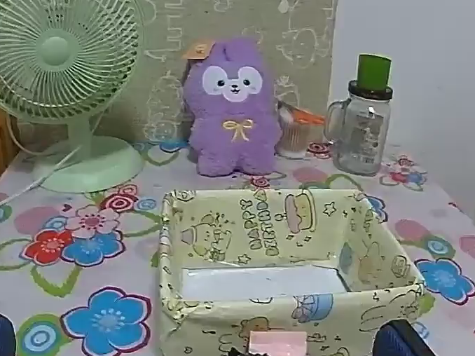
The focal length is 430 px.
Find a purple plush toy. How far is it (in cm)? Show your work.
Pixel: (228, 90)
Opposite edges: (193, 112), (275, 103)
Span in pixels = √((275 − 193)² + (112 − 103)²) = 82 px
Real span ≈ 12.6 cm
Depth = focal length × real span ÷ span in pixels = 430 × 12.6 ÷ 82 = 66.1 cm
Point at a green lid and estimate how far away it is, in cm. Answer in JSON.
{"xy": [371, 64], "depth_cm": 58.3}
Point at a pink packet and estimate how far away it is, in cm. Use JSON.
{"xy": [286, 346], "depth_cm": 27.1}
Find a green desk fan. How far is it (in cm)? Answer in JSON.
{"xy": [56, 30], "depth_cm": 44.8}
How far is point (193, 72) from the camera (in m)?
0.65
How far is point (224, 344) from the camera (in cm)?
28.3
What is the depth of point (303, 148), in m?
0.70
